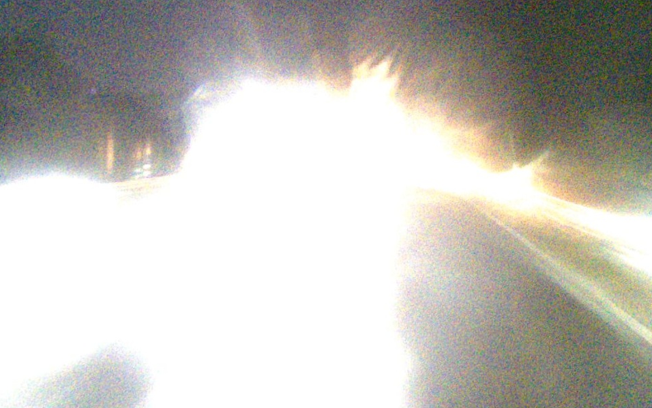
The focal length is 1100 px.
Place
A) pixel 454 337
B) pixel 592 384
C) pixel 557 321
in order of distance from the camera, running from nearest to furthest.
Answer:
pixel 592 384
pixel 454 337
pixel 557 321

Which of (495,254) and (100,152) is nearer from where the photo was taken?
(495,254)

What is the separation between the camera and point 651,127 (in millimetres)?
30409

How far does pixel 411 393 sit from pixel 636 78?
2404cm

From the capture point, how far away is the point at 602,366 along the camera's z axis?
7.88 metres

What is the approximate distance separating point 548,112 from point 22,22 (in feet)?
122

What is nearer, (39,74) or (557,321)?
(557,321)

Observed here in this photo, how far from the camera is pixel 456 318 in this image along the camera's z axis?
33.2 ft

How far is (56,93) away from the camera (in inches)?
810

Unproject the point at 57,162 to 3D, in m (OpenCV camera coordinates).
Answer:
(-4.82, -0.73, 20.64)

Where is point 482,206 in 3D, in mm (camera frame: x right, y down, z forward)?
(4337, 80, 30284)

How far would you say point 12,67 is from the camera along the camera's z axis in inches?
734

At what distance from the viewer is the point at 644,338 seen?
912 centimetres

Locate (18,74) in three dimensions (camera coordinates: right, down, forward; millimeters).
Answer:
(-4998, -2037, 18635)

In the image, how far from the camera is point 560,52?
64.9 metres

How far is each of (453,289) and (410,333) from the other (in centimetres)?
278

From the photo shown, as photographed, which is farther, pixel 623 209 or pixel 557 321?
pixel 623 209

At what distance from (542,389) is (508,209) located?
1938 centimetres

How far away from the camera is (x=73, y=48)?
20.4 metres

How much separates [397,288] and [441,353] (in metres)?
4.02

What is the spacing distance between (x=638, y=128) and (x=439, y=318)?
962 inches

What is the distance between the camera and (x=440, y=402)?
6860mm

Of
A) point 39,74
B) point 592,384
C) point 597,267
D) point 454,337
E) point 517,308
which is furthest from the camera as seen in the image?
point 39,74
